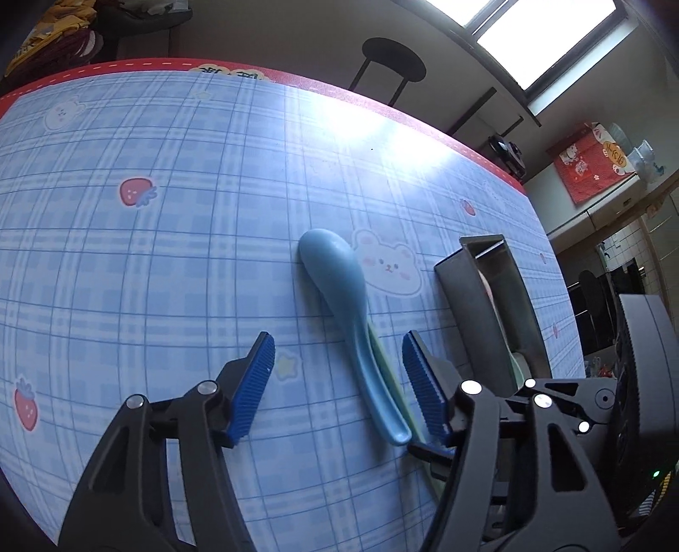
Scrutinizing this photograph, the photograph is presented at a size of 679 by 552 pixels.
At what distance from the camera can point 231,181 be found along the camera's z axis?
0.164m

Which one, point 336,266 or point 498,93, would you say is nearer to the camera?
point 336,266

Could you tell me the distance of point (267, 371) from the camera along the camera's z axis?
0.351ft

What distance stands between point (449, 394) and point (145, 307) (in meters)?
0.144

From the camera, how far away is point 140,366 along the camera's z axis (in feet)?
0.319

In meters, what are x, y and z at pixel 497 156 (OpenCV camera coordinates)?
(0.772, -0.570, 1.025)

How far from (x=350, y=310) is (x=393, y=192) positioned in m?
0.142

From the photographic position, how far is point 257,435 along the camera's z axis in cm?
11.2

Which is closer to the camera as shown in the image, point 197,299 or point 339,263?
point 197,299

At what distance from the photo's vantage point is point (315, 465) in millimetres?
116

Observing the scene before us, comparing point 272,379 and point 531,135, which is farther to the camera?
point 531,135

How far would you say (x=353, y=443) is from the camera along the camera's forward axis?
5.15 inches

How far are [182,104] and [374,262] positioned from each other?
224 millimetres

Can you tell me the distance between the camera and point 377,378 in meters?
0.149

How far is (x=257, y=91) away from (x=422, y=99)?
114.5 centimetres

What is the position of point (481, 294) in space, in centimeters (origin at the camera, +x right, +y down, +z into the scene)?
(11.0, 1.6, 18.2)

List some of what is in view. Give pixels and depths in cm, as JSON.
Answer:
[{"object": "black stool", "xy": [395, 66], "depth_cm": 69.2}]

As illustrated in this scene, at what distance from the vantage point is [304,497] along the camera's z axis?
104 mm
